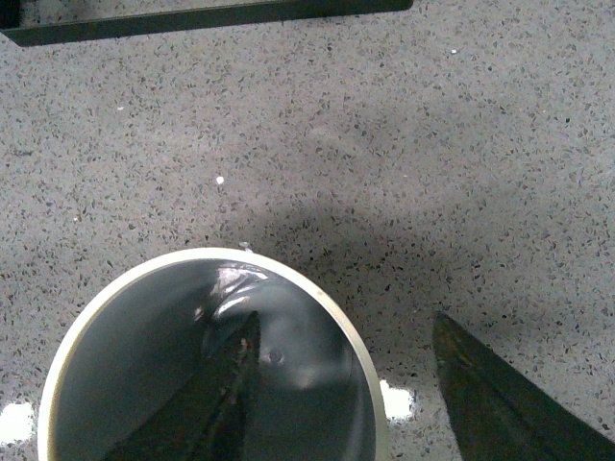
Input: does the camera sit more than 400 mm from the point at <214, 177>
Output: no
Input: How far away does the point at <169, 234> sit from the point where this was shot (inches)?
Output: Looks like 7.6 in.
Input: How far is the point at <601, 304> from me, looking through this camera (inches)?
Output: Maybe 6.8 in.
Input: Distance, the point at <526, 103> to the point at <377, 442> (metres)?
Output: roughly 0.180 m
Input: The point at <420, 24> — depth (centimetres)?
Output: Its depth is about 20.0 cm.
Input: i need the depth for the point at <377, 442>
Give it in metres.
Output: Estimated at 0.084 m.
